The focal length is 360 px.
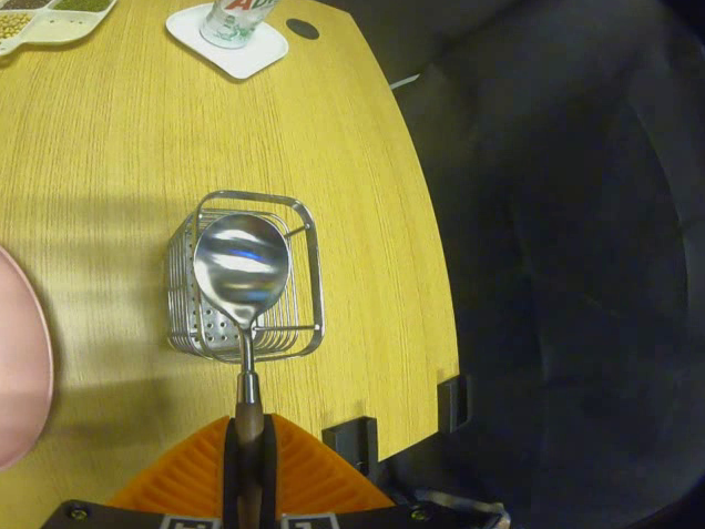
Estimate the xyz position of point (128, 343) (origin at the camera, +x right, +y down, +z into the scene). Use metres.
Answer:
(-0.155, 0.064, 0.214)

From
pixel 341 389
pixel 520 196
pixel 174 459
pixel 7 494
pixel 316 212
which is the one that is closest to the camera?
pixel 174 459

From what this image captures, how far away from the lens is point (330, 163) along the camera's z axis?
0.391 m

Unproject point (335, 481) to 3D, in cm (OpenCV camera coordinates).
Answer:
(0.0, 7.2, 8.9)

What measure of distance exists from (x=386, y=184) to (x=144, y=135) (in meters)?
0.284

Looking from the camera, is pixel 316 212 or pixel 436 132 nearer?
pixel 316 212

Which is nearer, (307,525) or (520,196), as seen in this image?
(307,525)

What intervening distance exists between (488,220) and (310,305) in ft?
1.656

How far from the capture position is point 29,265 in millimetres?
179

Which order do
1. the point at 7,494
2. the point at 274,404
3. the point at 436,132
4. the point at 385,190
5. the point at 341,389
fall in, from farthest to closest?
the point at 436,132
the point at 385,190
the point at 341,389
the point at 274,404
the point at 7,494

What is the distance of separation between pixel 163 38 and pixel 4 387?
42.8cm

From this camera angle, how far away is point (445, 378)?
0.431 meters

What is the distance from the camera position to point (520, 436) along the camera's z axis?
2.169ft

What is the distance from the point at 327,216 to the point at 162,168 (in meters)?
0.169

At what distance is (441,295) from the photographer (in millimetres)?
459

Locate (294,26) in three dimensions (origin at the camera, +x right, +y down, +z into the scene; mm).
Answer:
(-57, -423, 444)

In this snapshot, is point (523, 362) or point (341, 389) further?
point (523, 362)

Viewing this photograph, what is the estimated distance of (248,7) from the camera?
0.913 ft

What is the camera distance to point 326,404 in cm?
30.9

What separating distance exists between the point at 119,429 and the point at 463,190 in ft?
2.372

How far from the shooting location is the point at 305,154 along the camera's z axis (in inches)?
14.56

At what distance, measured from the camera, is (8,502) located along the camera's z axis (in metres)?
0.107

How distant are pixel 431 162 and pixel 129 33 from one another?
632mm
